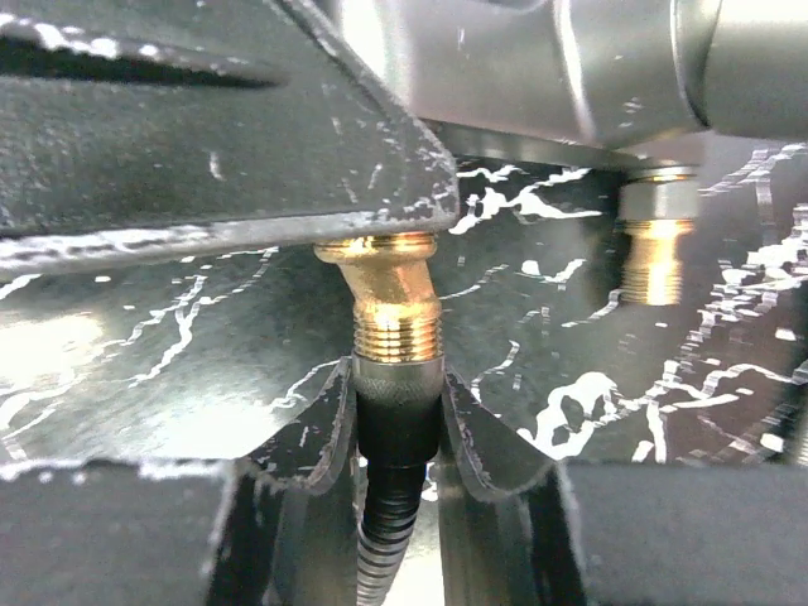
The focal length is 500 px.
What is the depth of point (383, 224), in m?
0.080
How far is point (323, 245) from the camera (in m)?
0.095
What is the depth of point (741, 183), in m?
0.225
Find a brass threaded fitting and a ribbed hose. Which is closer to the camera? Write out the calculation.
Brass threaded fitting: at (652, 277), depth ≈ 19.2 cm
Ribbed hose: at (394, 489), depth ≈ 11.1 cm
Depths: 11.1 < 19.2
Closer to the camera: ribbed hose
